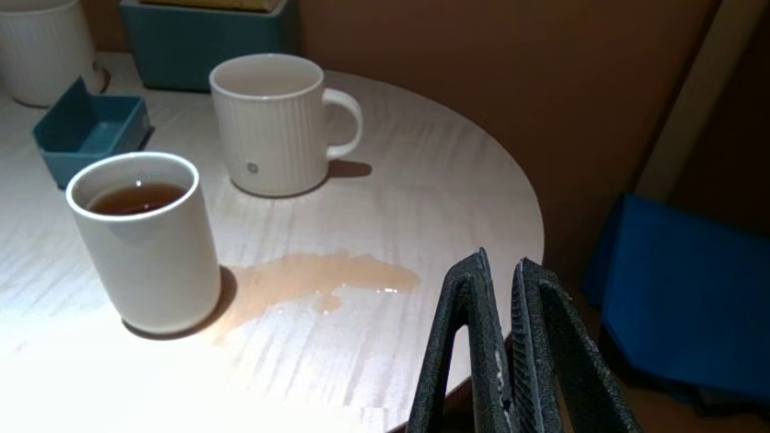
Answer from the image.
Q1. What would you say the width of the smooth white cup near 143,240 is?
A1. about 6.9 centimeters

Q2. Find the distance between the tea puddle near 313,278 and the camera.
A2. about 44.9 centimeters

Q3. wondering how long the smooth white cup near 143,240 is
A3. about 11.8 centimeters

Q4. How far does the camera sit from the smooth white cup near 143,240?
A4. about 33.5 centimeters

